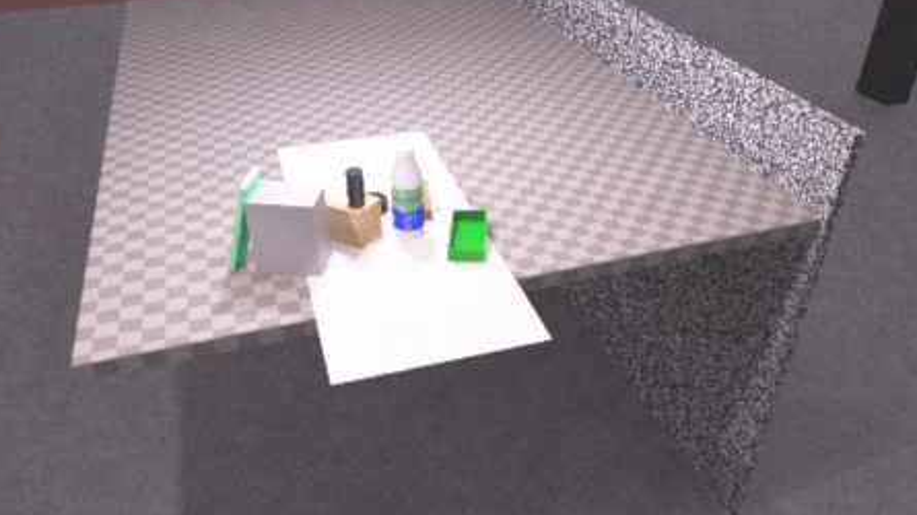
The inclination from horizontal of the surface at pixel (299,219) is 90°.
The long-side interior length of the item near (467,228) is 4.4 inches.
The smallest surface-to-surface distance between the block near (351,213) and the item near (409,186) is 0.6 inches.
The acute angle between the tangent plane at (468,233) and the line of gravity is 90°.
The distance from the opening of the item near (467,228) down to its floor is 0.8 inches.
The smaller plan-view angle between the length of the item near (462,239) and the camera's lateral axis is 86°.
